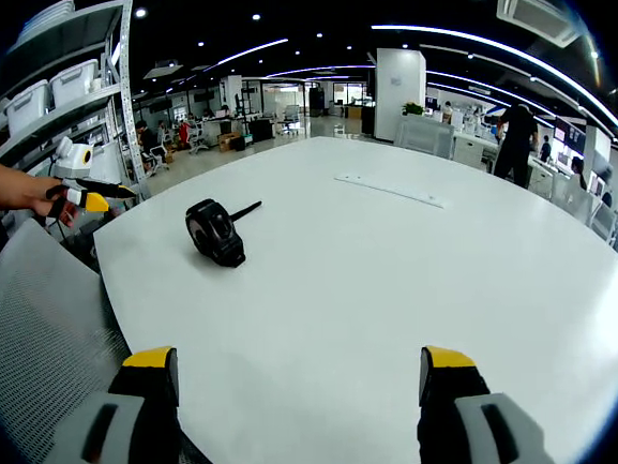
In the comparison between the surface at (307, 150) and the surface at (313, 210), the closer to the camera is the surface at (313, 210).
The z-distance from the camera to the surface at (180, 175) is 3.210 m.
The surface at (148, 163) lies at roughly 3.428 m from the camera.
